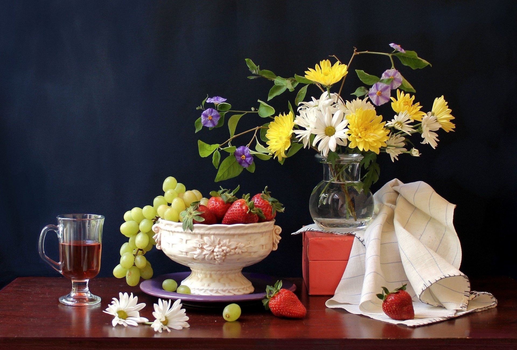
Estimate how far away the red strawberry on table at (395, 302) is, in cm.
158.2
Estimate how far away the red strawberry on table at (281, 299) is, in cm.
160.6
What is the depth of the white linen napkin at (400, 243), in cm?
169.4
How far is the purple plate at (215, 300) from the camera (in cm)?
165.3
